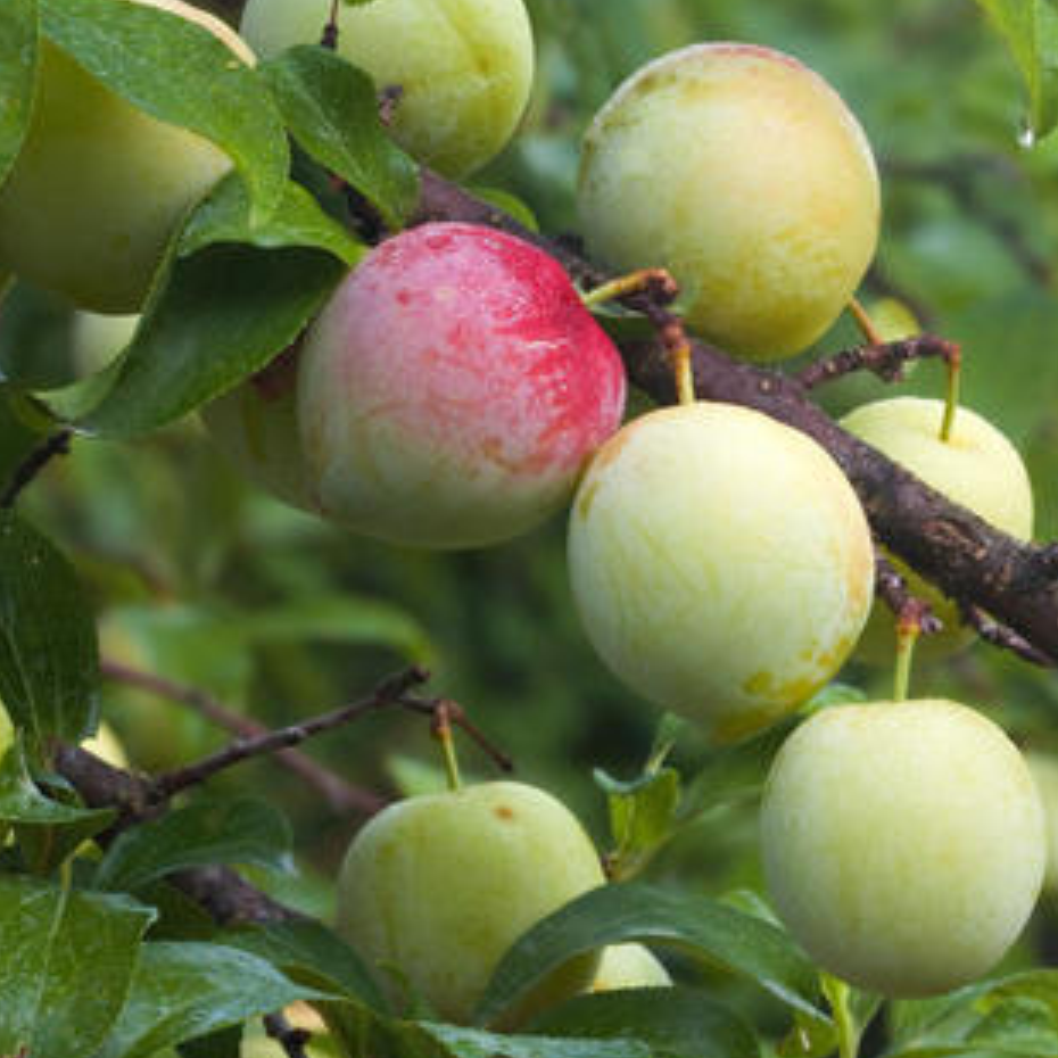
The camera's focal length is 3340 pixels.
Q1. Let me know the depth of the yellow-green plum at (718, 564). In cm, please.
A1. roughly 40.6 cm

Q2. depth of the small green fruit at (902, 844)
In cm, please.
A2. roughly 41.7 cm

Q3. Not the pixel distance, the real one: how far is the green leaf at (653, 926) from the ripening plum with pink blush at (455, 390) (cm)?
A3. roughly 8.1 cm

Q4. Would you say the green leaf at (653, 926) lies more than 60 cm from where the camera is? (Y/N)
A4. N

